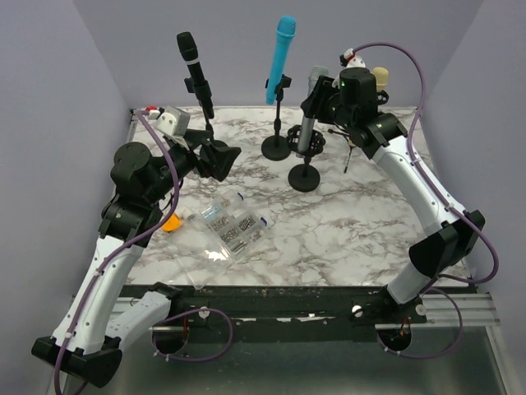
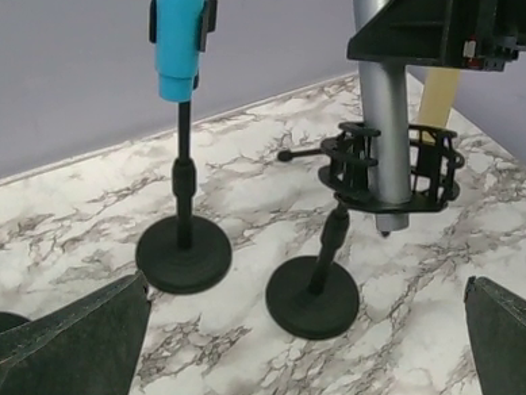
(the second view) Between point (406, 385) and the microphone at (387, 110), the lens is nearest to the microphone at (387, 110).
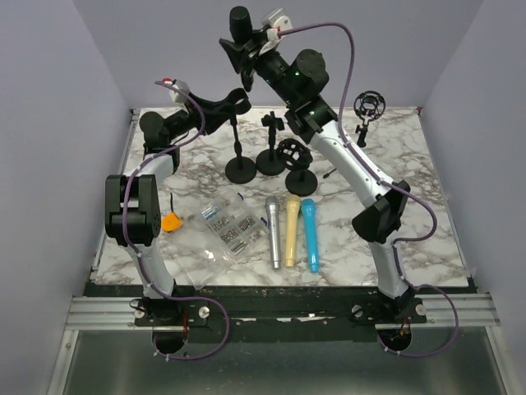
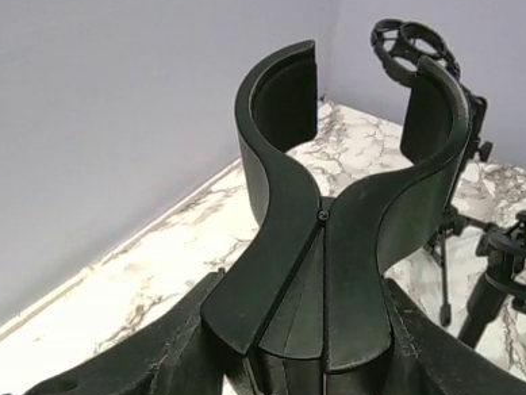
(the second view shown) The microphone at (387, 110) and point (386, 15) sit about 62 mm from each other.
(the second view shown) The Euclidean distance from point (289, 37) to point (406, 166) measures 516 mm.
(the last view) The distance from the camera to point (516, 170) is 787 mm.
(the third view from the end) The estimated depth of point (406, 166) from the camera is 372 mm.
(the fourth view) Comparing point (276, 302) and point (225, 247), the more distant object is point (225, 247).
